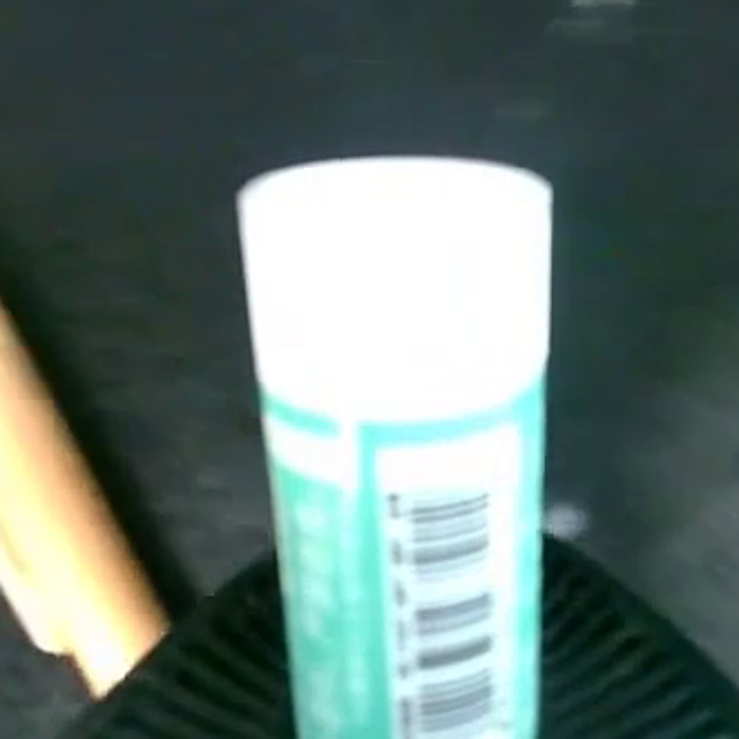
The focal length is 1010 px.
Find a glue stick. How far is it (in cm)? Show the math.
Location: (411, 449)
Edges: (277, 536), (539, 536)
Apparent span = 539 - 277 = 262 px
True span ~ 2.2 cm
Distance from the camera = focal length * true span / apparent span = 1010 * 2.2 / 262 = 8.5 cm
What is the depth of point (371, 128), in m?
0.139
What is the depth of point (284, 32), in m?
0.134
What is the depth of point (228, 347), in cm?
14.4
